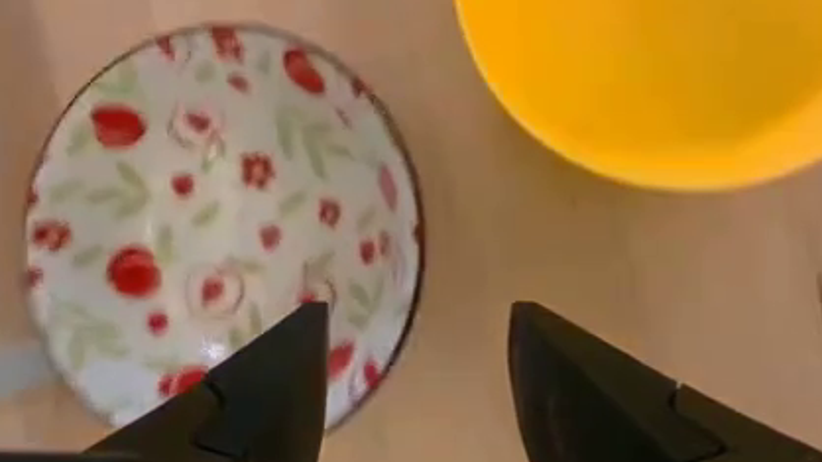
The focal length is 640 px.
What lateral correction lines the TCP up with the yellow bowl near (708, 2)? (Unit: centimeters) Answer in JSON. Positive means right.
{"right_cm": 10.1}
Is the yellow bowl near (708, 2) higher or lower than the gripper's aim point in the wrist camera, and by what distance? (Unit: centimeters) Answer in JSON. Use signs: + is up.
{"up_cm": 5.2}
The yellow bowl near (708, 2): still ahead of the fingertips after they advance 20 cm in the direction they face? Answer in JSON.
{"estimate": false}
